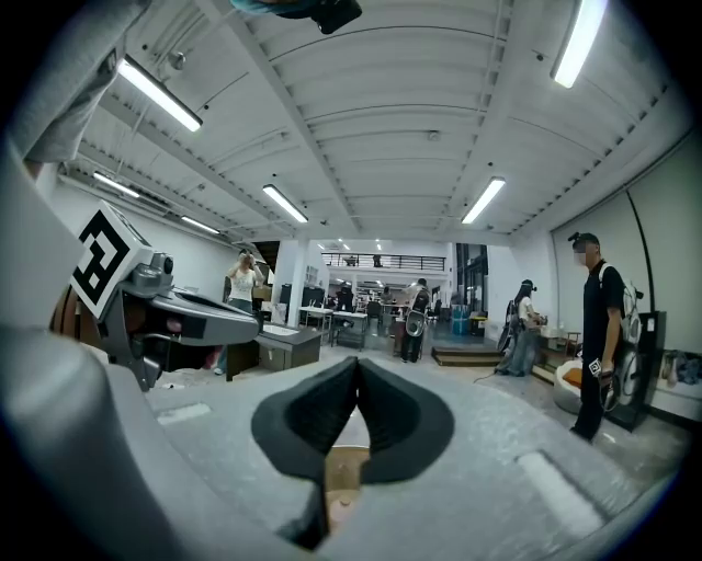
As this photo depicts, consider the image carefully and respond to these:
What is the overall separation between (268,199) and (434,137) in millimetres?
3165

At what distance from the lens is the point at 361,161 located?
1993mm

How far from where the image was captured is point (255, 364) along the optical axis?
1.598 m

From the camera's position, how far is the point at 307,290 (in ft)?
14.108

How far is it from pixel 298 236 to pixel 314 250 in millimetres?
720

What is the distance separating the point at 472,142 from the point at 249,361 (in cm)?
355.9

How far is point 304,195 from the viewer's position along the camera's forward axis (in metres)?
2.893

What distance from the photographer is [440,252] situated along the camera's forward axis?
5.028 meters

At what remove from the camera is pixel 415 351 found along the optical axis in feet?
9.328

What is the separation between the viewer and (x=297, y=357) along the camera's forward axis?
1147 millimetres

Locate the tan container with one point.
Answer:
(342, 477)

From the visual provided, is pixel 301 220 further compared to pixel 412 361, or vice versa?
pixel 301 220

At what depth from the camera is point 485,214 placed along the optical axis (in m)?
2.693

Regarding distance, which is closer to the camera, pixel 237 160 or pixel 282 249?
pixel 237 160

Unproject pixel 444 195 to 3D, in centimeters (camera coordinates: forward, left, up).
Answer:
(245.1, -152.4, 134.0)

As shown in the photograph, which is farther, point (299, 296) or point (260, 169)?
point (299, 296)

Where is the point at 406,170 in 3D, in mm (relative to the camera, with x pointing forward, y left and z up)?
(2056, -725, 1473)

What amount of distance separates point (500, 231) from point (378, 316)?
3.924m
